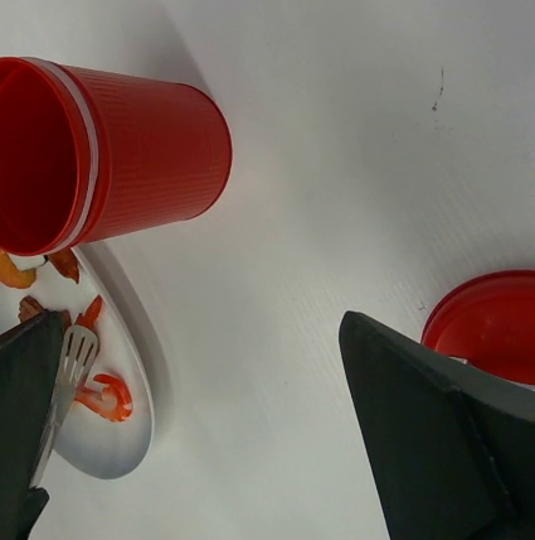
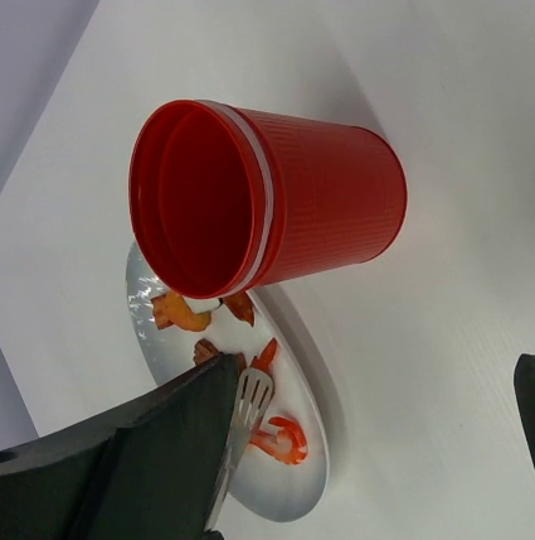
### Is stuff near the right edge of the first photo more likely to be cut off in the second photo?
yes

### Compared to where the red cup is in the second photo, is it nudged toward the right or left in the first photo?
left

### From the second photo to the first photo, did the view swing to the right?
yes

